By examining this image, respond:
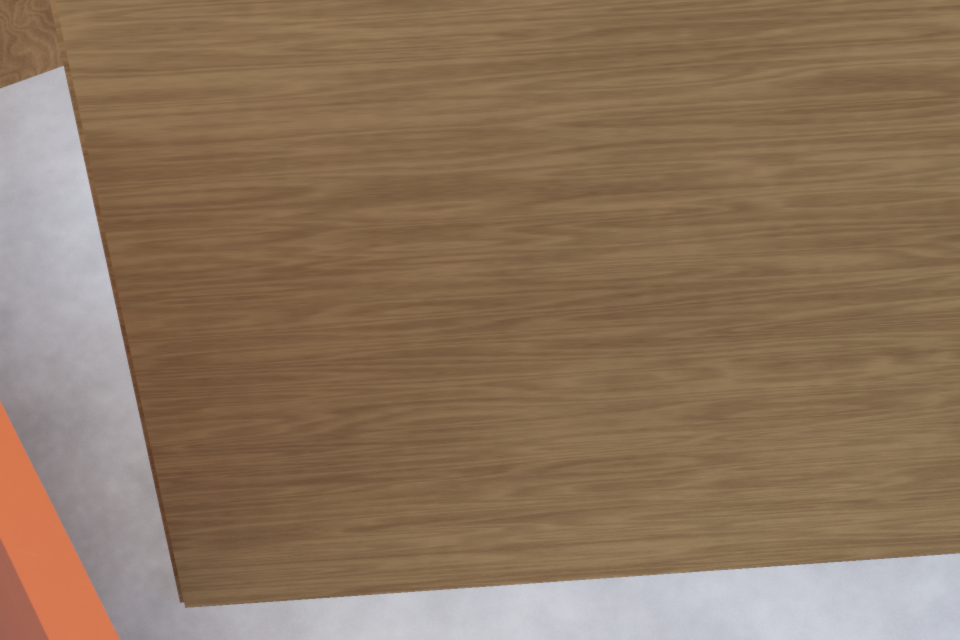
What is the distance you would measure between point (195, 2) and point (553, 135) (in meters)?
0.165

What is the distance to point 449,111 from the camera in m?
0.853

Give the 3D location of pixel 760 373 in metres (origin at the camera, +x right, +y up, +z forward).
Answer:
(0.138, -0.026, 1.013)

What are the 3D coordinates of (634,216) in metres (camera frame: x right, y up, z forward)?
(0.068, 0.046, 0.914)

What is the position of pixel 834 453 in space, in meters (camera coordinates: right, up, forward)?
(0.184, -0.069, 1.072)

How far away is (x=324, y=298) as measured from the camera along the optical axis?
0.940 m

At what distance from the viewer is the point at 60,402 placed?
122.6 centimetres

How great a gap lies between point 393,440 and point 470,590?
15.0 cm

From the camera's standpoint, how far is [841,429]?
1056mm

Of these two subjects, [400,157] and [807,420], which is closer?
[400,157]

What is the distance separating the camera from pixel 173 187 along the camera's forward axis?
0.875 meters

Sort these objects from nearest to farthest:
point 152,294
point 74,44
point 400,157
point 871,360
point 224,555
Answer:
point 74,44
point 400,157
point 152,294
point 871,360
point 224,555

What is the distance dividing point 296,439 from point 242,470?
0.037 meters

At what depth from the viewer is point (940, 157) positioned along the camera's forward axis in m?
0.900

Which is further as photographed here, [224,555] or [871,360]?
[224,555]

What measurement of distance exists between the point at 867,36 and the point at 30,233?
64.9cm

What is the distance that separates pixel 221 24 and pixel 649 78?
0.177m

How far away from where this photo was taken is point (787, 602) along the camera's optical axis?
1140 millimetres

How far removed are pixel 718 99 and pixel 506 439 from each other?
0.249 metres

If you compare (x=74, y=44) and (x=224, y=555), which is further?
(x=224, y=555)

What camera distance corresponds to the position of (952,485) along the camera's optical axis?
110.5 centimetres

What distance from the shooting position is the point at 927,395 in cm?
103.9

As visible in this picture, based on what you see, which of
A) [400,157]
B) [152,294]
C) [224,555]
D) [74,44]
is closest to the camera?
[74,44]
